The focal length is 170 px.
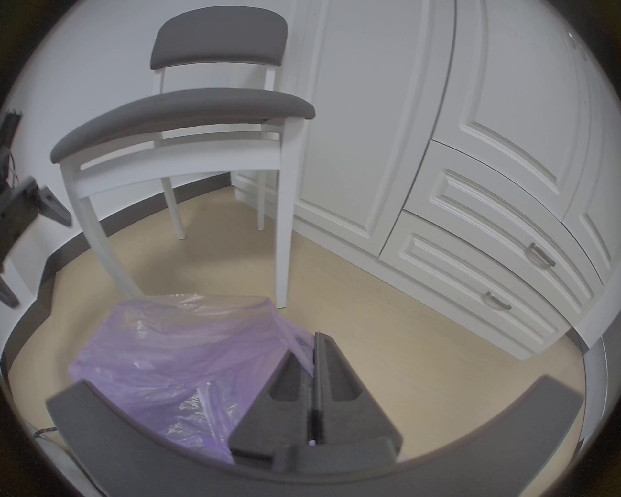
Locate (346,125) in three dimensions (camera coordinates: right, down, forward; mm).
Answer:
(95, -326, 375)

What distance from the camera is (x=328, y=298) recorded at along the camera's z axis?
1.559 ft

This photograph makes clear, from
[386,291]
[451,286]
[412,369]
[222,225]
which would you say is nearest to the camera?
[412,369]

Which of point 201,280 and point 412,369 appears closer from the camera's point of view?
point 412,369

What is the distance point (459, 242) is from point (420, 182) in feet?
0.602

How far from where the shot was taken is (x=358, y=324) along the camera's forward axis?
1.380ft

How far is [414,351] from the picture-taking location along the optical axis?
36.5 cm

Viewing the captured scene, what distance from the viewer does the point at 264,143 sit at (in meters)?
0.183

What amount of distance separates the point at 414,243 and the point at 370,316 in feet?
0.786

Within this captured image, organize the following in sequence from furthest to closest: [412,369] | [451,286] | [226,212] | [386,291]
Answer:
[226,212] → [386,291] → [451,286] → [412,369]

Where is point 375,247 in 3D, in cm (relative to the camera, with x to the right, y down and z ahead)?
(20.4, -0.7, 50.2)

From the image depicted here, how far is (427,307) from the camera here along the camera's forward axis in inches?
18.93

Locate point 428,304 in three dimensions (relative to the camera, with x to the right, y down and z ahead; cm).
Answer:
(39.6, 18.4, 47.8)

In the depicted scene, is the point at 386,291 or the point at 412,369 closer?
the point at 412,369

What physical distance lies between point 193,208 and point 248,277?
582 millimetres

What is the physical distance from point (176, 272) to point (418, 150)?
0.758m

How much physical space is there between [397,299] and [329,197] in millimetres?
400

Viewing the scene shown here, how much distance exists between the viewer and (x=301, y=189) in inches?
22.40

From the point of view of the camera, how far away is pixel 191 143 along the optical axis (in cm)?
15.0

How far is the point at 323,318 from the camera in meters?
0.423

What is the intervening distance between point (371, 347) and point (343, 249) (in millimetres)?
332

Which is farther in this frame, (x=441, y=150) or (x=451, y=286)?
(x=451, y=286)

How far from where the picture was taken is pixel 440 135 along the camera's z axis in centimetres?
26.4
